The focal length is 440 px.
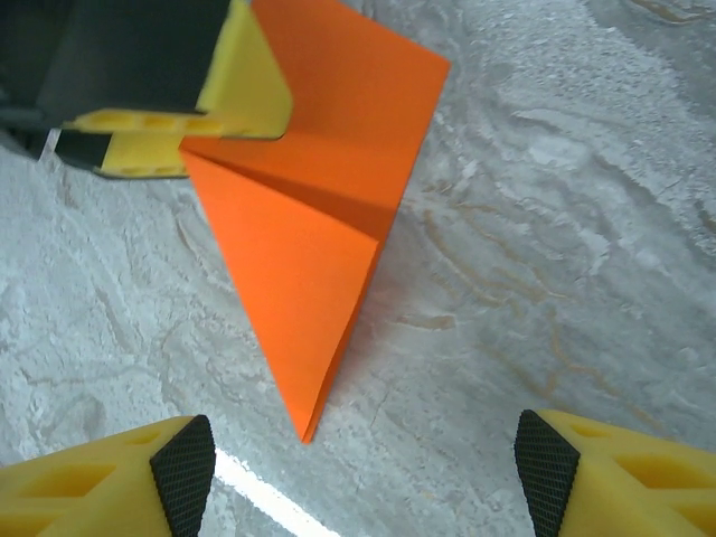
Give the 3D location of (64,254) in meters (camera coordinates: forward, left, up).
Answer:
(0.255, 0.174, 0.009)

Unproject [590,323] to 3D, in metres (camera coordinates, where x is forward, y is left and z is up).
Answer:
(0.166, -0.088, -0.021)

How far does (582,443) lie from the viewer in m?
0.073

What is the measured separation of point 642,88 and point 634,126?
0.019m

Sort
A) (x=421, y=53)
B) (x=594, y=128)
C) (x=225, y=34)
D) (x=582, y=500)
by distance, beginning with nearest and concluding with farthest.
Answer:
(x=582, y=500)
(x=225, y=34)
(x=594, y=128)
(x=421, y=53)

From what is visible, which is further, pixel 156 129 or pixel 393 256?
pixel 393 256

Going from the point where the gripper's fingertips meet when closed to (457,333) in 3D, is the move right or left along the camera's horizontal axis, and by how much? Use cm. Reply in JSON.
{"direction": "right", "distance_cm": 3.9}

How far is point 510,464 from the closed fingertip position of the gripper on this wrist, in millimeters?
94

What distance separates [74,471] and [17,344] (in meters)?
0.229

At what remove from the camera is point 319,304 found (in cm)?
17.7

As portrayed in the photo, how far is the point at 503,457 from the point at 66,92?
0.582 feet

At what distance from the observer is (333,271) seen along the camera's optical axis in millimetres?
173

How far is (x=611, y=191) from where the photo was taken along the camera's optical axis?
0.177 metres

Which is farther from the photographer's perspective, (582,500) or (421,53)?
(421,53)

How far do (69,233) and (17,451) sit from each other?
0.121 m

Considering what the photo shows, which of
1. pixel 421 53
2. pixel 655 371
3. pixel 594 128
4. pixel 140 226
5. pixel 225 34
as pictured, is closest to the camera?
pixel 225 34

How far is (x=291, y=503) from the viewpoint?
179 millimetres

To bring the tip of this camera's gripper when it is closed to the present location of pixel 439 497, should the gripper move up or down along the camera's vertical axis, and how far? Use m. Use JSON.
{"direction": "down", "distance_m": 0.051}

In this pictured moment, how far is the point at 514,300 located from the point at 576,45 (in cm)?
12.3

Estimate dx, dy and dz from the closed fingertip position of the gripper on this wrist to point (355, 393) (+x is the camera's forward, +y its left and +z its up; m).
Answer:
(0.091, 0.003, -0.017)

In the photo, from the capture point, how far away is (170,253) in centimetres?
23.3

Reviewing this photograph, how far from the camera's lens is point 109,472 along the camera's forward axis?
0.230 feet

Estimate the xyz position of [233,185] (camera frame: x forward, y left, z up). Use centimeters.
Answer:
(17.7, 5.1, 3.4)

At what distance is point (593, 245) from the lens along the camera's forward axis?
0.173m

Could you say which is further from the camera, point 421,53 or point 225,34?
point 421,53

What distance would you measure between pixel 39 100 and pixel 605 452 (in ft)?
0.461

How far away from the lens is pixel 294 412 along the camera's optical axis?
0.182 m
